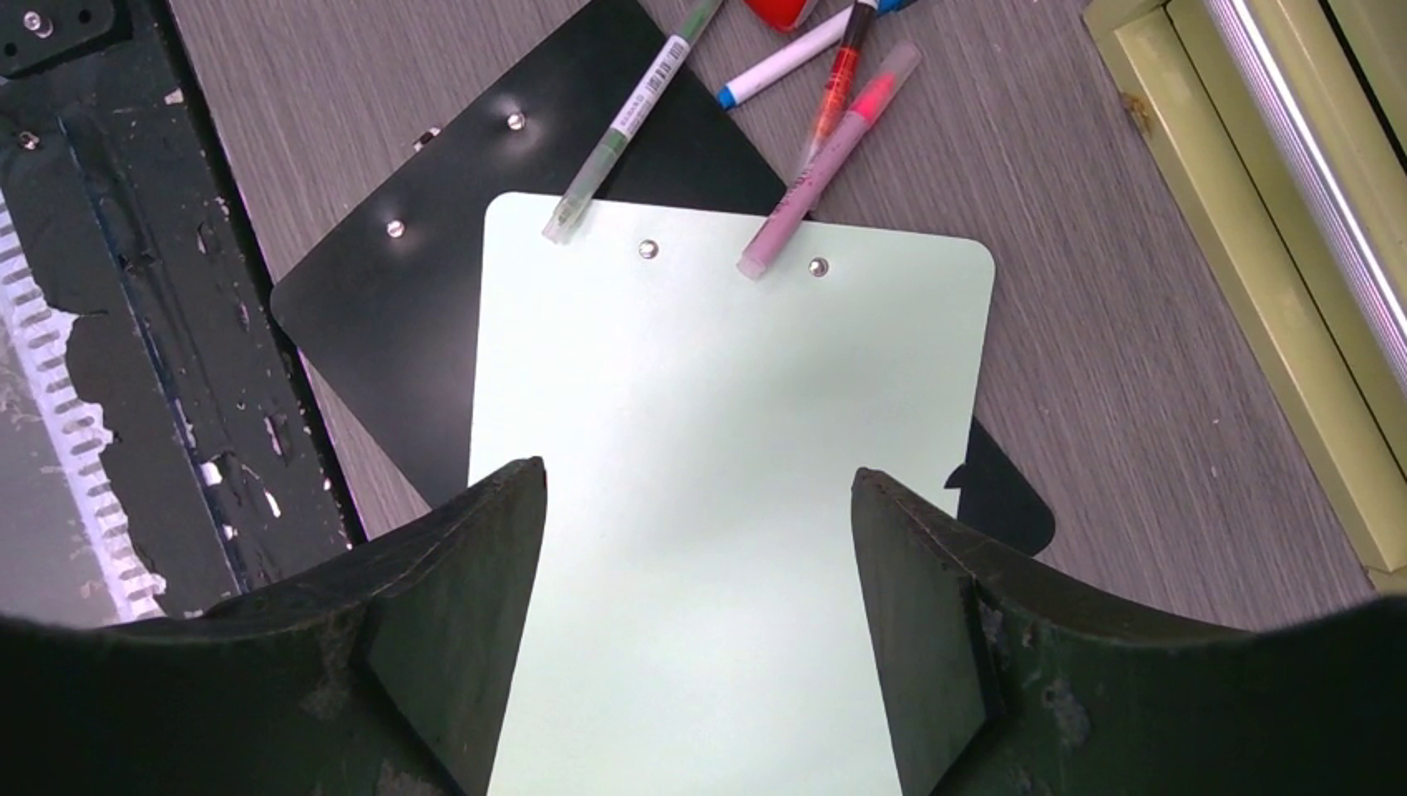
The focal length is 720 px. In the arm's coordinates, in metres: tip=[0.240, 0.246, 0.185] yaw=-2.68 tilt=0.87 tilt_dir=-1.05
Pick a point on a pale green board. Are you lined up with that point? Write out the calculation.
Pale green board: pixel (701, 388)
Going straight down, the gripper lands at: (725, 432)
Offset right in the image ≈ -0.011 m
Offset up in the image ≈ 0.019 m
Image right, in the arm's axes = (cos(yaw), sin(yaw)) = (cos(-2.68), sin(-2.68)) = (-0.895, -0.445)
Image up, in the arm's axes = (-sin(yaw), cos(yaw)) = (0.445, -0.895)
Move = offset right · image right + offset up · image up = -0.011 · (-0.895, -0.445) + 0.019 · (0.445, -0.895) = (0.018, -0.012) m
New position = tip + move = (0.240, 0.246) + (0.018, -0.012) = (0.258, 0.234) m
Distance to move = √(0.018² + (-0.012)²) = 0.022 m
Lined up (within 0.02 m)? 0.022 ≥ 0.02, so no
